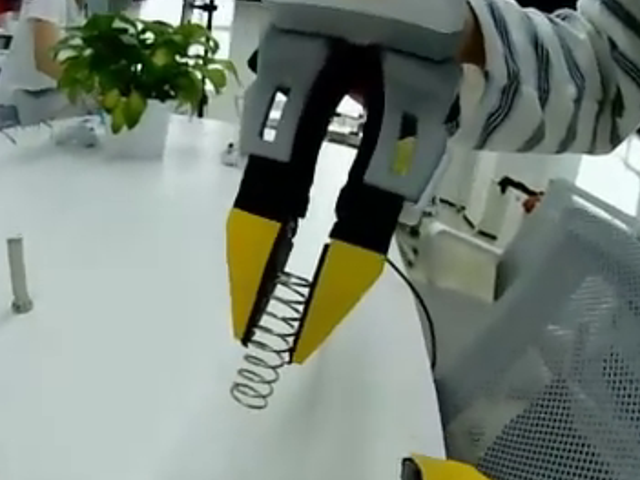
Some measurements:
Who's farther from the camera here, the spot at (217, 81) or the spot at (299, 387)?
spot at (217, 81)

Could you work out the distance between the spot at (299, 387) and the spot at (146, 380)? Report lengths in mm. Digits only.
95

Length of the straight line joining the spot at (299, 258) and the spot at (489, 208)? Report lengths in mm. Digits only.
4501

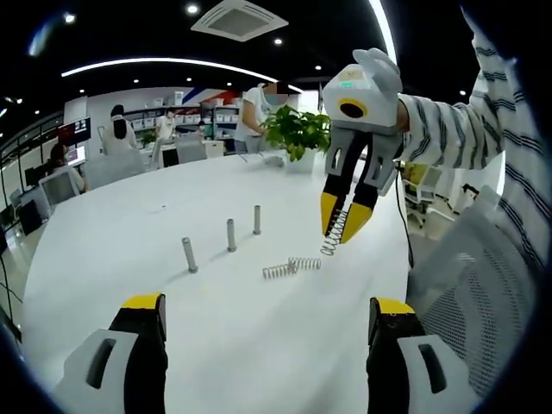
Who's farther from the camera here, the spot at (235, 67) or the spot at (201, 329)?
spot at (235, 67)

Could you work out the distance between the spot at (407, 316) and the spot at (201, 329)? Report lengths in mm. Digits only.
203

Length of the straight line joining the spot at (228, 207) and the spot at (219, 319)? Report lengths in mm. Digits only.
328

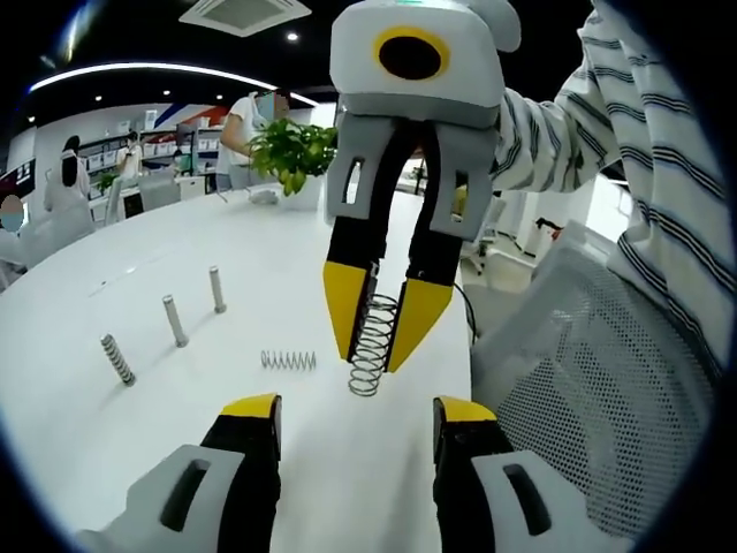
Who's farther from the camera here, the spot at (545, 398) or the spot at (498, 221)?
spot at (498, 221)

Could you work out the distance between the spot at (545, 398) and the spot at (289, 267)? Report lengths in mm. Digits only.
398

Length of the straight line joining the spot at (333, 171) and the spot at (544, 203)? Report lengths in mm. Digits only.
4799

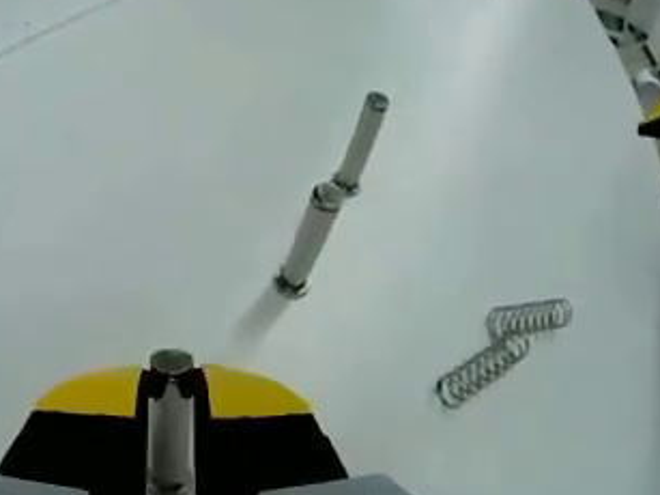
Who's farther from the camera here, the spot at (323, 95) or the spot at (342, 289)?
spot at (323, 95)

Could you work out the distance between the spot at (467, 179) and the spot at (506, 222)? Report lengths in mm. Digits only.
39

Length of the straight line joining the spot at (323, 95) and the spot at (269, 351)? Report lengths in mm. Digits only.
190

